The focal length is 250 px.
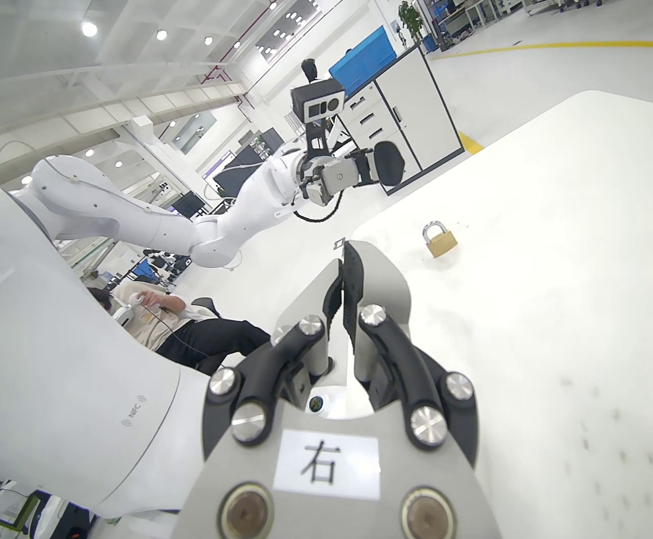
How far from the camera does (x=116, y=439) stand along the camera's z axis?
10.36 inches

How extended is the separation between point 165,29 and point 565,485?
20.195ft

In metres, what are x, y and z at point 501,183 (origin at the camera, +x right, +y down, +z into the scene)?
(0.313, -0.134, 0.432)

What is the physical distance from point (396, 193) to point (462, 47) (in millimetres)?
4715

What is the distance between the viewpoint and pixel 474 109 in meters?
2.486

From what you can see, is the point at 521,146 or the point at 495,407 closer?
the point at 495,407

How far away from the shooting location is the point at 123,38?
3.238m

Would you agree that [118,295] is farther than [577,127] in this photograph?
Yes

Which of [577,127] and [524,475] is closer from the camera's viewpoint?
[524,475]

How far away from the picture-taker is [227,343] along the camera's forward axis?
1.020 m

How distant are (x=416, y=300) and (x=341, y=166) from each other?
23.6 cm

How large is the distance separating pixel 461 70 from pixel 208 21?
4.791 metres

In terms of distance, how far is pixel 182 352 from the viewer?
1125mm

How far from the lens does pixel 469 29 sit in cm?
471.5

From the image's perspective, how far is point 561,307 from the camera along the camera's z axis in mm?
244

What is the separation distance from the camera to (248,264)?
3619 millimetres

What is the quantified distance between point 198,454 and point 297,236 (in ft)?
9.442

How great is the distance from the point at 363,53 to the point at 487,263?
6.268 ft

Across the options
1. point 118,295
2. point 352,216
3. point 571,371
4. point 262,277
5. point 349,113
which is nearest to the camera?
point 571,371

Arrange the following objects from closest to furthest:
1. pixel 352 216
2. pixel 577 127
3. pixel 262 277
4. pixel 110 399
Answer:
pixel 110 399
pixel 577 127
pixel 352 216
pixel 262 277

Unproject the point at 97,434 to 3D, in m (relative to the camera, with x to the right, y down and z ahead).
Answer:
(-0.277, 0.211, 0.252)

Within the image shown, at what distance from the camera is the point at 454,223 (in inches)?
17.56

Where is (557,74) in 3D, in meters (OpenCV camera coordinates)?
(1.968, -1.578, 1.888)
